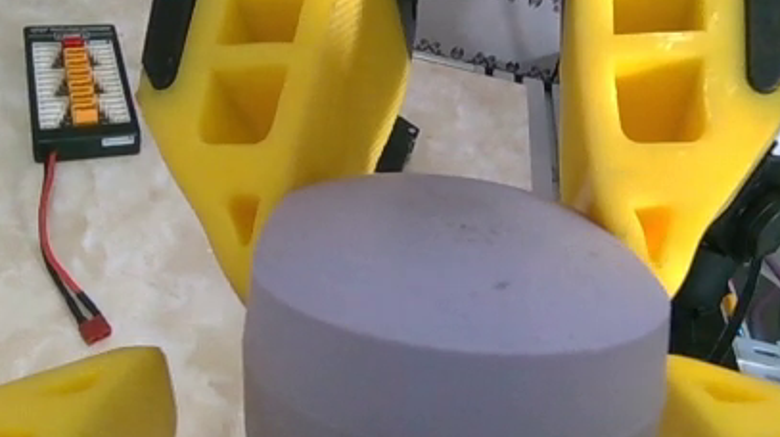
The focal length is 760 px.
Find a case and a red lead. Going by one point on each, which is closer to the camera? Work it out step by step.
Case: pixel (445, 359), depth ≈ 6.3 cm
Red lead: pixel (46, 230), depth ≈ 42.9 cm
Comparison: 6.3 < 42.9
Closer to the camera: case
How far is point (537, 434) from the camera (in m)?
0.06
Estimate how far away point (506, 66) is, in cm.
78.3
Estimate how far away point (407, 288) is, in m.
0.07
